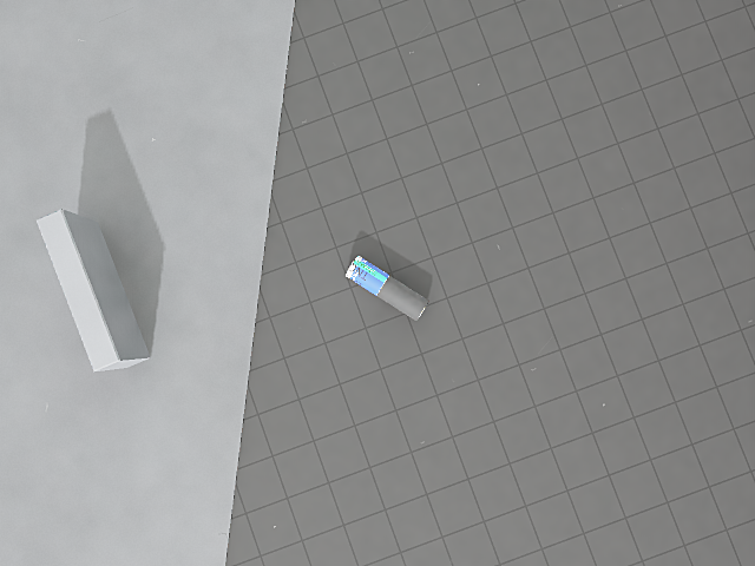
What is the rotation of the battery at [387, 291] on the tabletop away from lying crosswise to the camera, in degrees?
about 33 degrees
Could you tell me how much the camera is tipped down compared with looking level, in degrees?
about 86 degrees
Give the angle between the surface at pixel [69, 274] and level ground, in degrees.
about 0 degrees
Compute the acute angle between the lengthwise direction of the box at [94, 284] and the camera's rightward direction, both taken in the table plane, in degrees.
about 67 degrees
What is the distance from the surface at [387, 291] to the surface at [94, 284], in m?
about 0.16 metres
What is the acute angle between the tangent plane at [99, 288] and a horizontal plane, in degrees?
about 90 degrees
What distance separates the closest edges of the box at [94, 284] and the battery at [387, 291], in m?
about 0.13 metres
